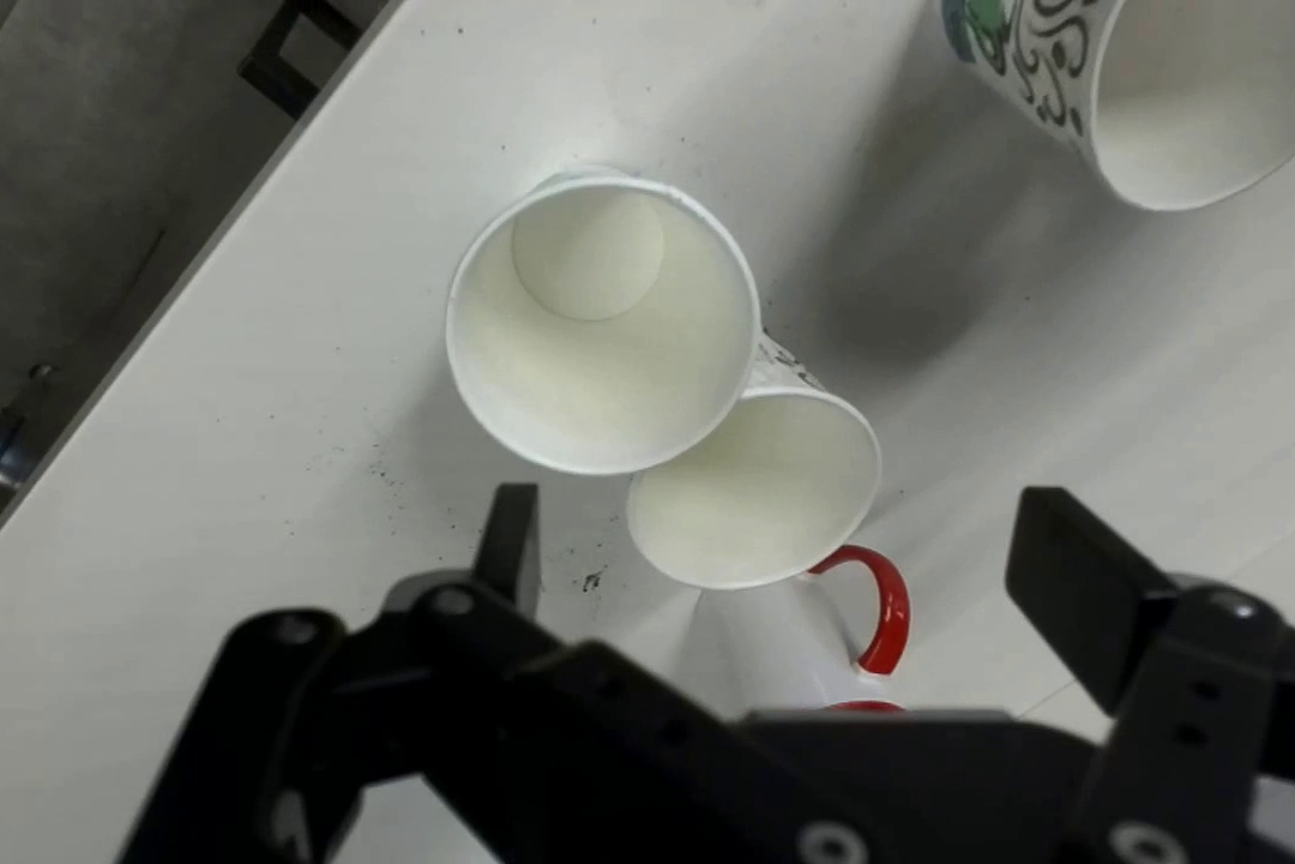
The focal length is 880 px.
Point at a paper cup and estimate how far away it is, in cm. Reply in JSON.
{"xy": [747, 508], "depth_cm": 32.8}
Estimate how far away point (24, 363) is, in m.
1.24
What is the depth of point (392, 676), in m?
0.11
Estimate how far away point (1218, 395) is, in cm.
46.6
